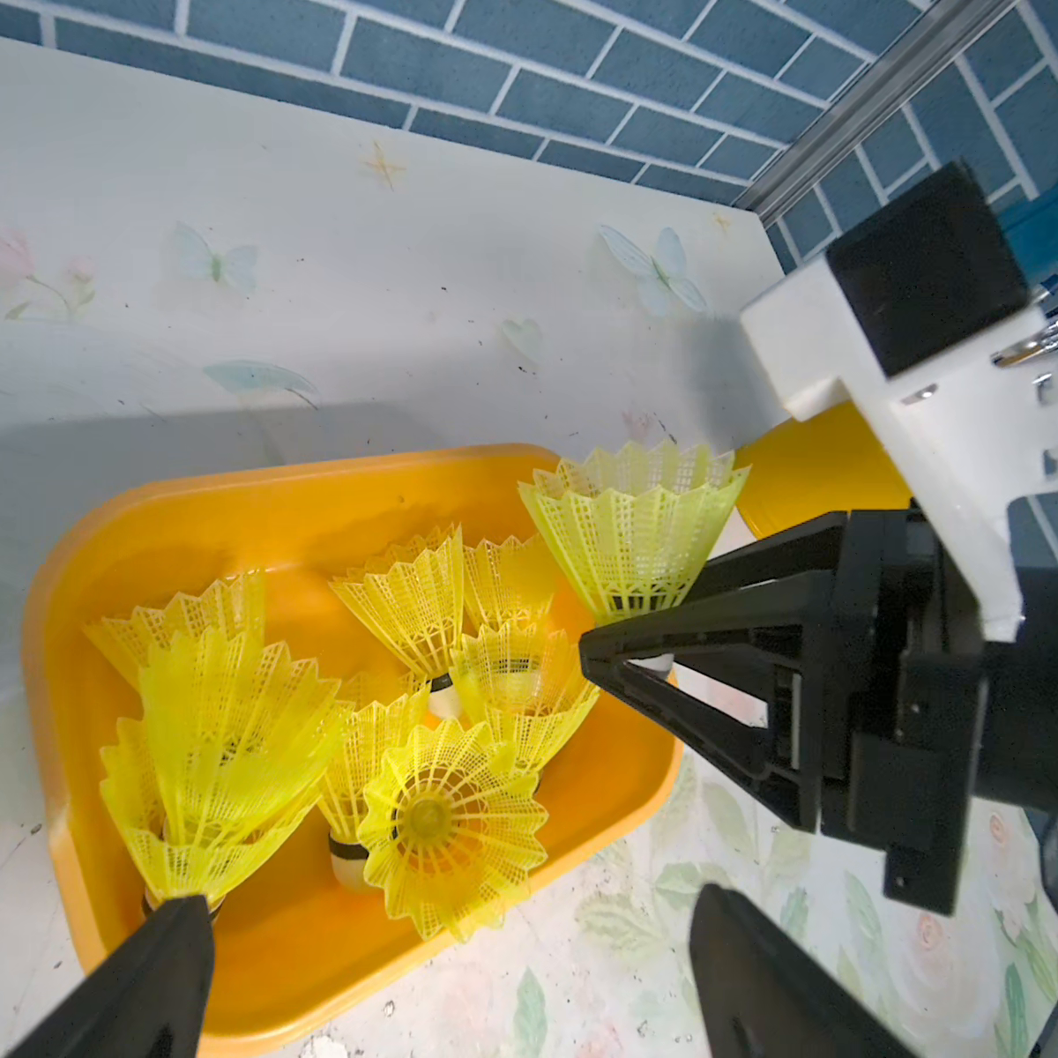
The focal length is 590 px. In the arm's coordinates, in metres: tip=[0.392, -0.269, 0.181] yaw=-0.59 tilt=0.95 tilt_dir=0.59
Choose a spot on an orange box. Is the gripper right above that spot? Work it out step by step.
Orange box: at (313, 949)
Where the gripper would land: (242, 855)
Error right in the picture ≈ 0.020 m
Error up in the picture ≈ -0.028 m
Picture right, in the arm's axes = (cos(yaw), sin(yaw)) = (cos(-0.59), sin(-0.59)) = (0.831, -0.556)
Picture up, in the arm's axes = (-sin(yaw), cos(yaw)) = (0.556, 0.831)
Move = error right × picture right + error up × picture up = 0.020 × (0.831, -0.556) + (-0.028) × (0.556, 0.831) = (0.001, -0.034) m
New position = tip + move = (0.392, -0.269) + (0.001, -0.034) = (0.393, -0.303) m
Distance to move = √(0.001² + (-0.034)²) = 0.034 m
Lined up (within 0.02 m)? 0.034 ≥ 0.02, so no
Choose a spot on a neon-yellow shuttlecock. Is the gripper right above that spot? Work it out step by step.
Neon-yellow shuttlecock: at (454, 821)
Where the gripper would land: (242, 855)
Error right in the picture ≈ 0.073 m
Error up in the picture ≈ 0.011 m
Picture right, in the arm's axes = (cos(yaw), sin(yaw)) = (cos(-0.59), sin(-0.59)) = (0.831, -0.556)
Picture up, in the arm's axes = (-sin(yaw), cos(yaw)) = (0.556, 0.831)
Move = error right × picture right + error up × picture up = 0.073 × (0.831, -0.556) + 0.011 × (0.556, 0.831) = (0.067, -0.031) m
New position = tip + move = (0.392, -0.269) + (0.067, -0.031) = (0.459, -0.300) m
Distance to move = √(0.067² + (-0.031)²) = 0.074 m
Lined up (within 0.02 m)? 0.074 ≥ 0.02, so no
